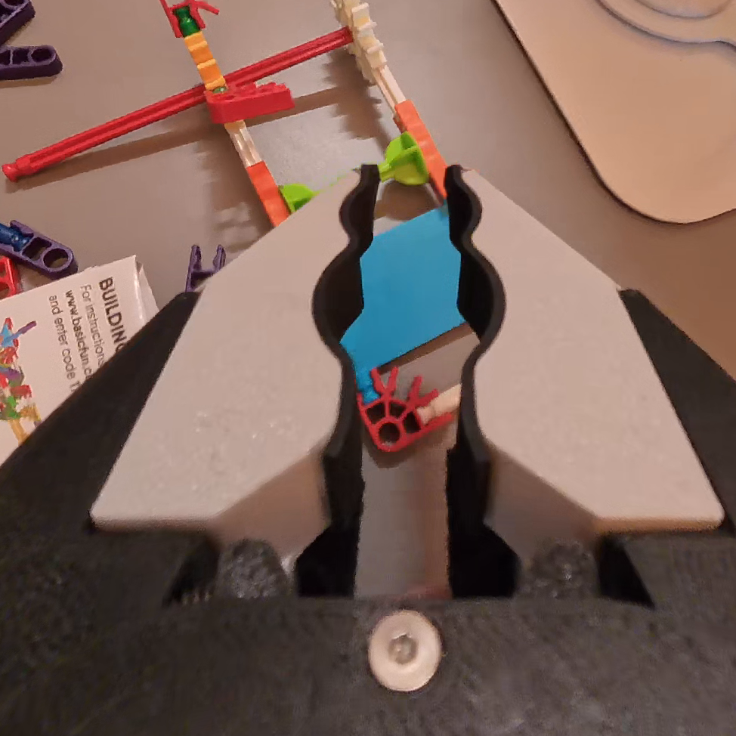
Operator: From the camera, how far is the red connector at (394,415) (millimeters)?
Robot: 192 mm
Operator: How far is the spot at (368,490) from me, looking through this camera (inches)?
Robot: 7.3 in
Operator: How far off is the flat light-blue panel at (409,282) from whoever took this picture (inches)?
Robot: 7.6 in
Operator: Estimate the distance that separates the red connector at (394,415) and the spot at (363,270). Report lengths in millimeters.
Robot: 46 mm
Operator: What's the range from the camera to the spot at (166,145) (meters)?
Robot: 0.205 m
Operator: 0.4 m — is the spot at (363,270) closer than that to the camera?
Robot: yes
